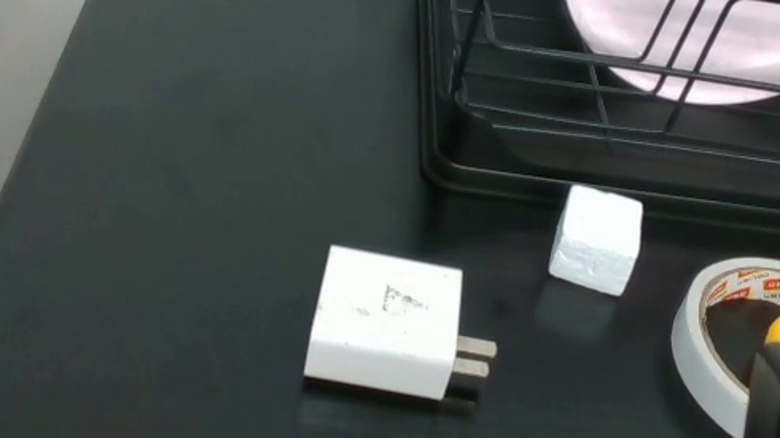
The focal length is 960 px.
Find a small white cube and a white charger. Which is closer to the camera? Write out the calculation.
Small white cube: pixel (596, 239), depth ≈ 41.4 cm
White charger: pixel (389, 324), depth ≈ 35.8 cm
Depths: 35.8 < 41.4
Closer to the camera: white charger
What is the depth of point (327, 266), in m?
0.372
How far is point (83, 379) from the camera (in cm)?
34.2
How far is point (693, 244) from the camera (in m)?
0.462
